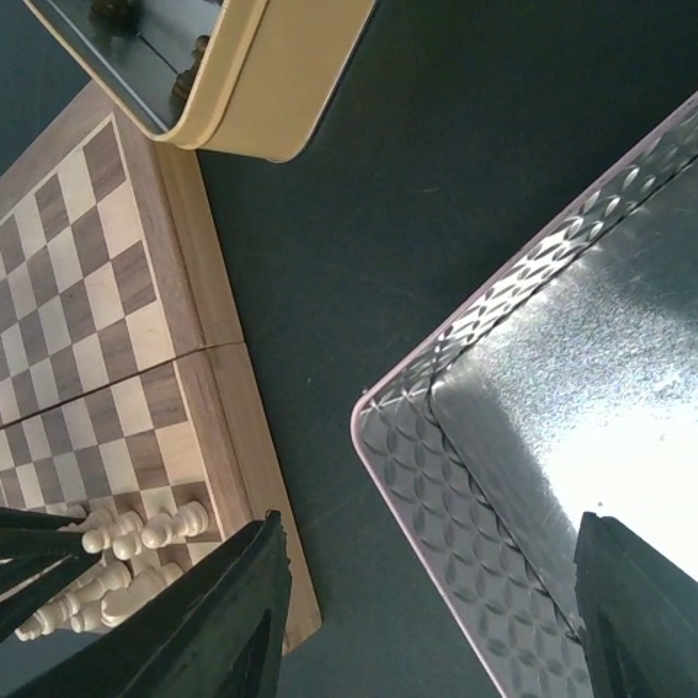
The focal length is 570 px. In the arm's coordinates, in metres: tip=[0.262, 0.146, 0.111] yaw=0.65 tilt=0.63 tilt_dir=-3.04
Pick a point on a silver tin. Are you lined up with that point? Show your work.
Silver tin: at (655, 365)
Going straight down, the gripper lands at: (602, 417)
Offset right in the image ≈ 0.015 m
Offset up in the image ≈ 0.018 m
Image right, in the arm's axes = (cos(yaw), sin(yaw)) = (cos(0.65), sin(0.65)) = (0.796, 0.605)
Image up, in the arm's axes = (-sin(yaw), cos(yaw)) = (-0.605, 0.796)
Move = offset right · image right + offset up · image up = 0.015 · (0.796, 0.605) + 0.018 · (-0.605, 0.796) = (0.001, 0.023) m
Target = tip + move = (0.262, 0.146) + (0.001, 0.023) = (0.263, 0.169) m
Length of the move = √(0.001² + 0.023²) = 0.023 m
Lined up (within 0.02 m)? 0.023 ≥ 0.02, so no
